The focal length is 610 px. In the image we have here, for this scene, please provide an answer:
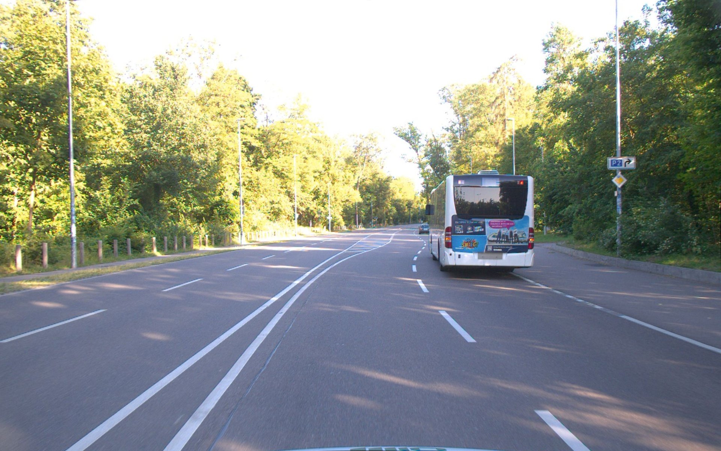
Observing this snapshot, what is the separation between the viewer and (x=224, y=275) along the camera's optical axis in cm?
1799

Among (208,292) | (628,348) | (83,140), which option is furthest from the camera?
(83,140)

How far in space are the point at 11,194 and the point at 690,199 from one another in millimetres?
41039

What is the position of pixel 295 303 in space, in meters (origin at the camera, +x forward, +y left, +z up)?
(11.96, 1.40, -1.54)

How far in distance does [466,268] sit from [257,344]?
33.8 ft

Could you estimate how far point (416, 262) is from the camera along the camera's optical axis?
24483 mm

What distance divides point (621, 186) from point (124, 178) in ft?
99.5

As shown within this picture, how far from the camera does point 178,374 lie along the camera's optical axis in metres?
6.26

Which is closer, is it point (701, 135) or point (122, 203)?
point (701, 135)

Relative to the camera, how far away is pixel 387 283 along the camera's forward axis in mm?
16137

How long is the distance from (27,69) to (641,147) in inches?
1007

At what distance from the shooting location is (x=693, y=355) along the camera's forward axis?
24.5 ft

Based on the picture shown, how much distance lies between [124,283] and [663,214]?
17.5m

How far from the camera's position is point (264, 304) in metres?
11.8

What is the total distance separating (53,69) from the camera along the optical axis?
2329cm

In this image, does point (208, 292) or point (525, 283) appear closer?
point (208, 292)

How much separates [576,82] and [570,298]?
721 inches

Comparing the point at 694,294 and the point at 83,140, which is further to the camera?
the point at 83,140

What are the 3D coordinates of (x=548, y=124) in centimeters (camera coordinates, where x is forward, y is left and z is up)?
(7191, -2163, 1102)

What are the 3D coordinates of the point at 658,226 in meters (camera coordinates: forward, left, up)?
(20.86, -10.06, -0.14)

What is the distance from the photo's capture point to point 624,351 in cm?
780

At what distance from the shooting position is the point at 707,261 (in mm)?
18621

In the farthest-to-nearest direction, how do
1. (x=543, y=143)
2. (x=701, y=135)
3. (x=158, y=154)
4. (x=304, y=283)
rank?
(x=543, y=143) > (x=158, y=154) > (x=701, y=135) > (x=304, y=283)
